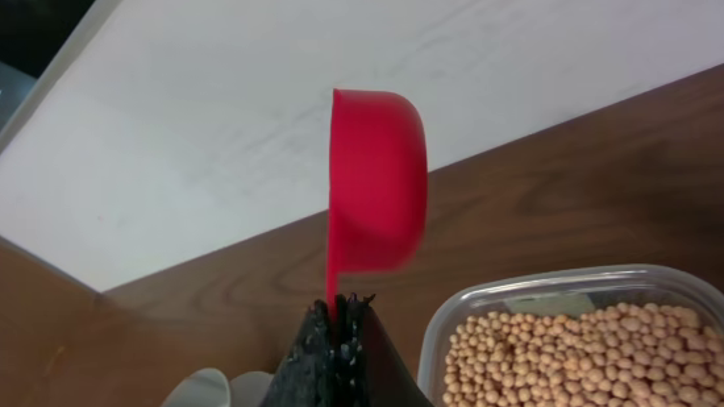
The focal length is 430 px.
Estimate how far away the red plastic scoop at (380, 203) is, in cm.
10.3
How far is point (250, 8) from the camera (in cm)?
42.0
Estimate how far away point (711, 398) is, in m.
0.19
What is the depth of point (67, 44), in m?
0.54
